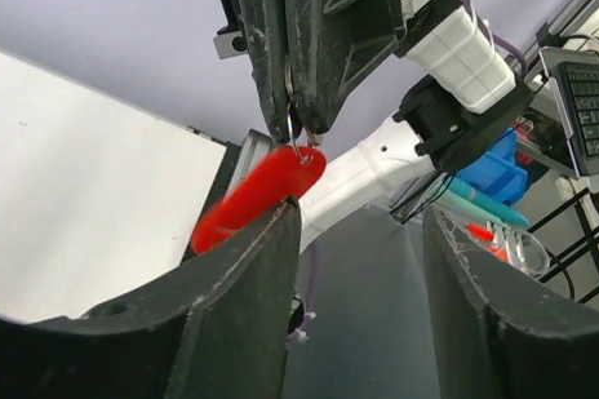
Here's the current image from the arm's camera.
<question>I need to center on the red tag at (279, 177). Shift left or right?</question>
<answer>left</answer>
